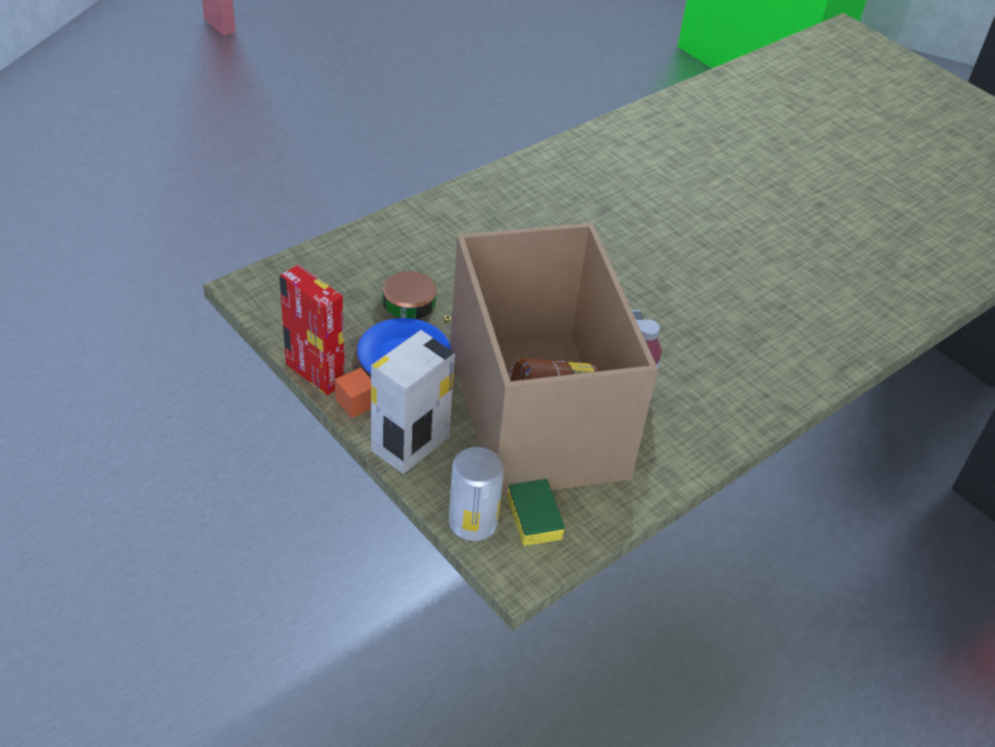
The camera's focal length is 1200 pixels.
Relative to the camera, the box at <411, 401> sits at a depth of 1.57 metres.
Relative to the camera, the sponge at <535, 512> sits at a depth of 1.59 metres.
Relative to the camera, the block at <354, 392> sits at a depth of 1.70 metres.
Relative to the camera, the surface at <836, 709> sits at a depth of 2.51 metres.
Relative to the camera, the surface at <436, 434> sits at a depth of 1.67 metres.
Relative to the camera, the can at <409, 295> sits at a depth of 1.86 metres.
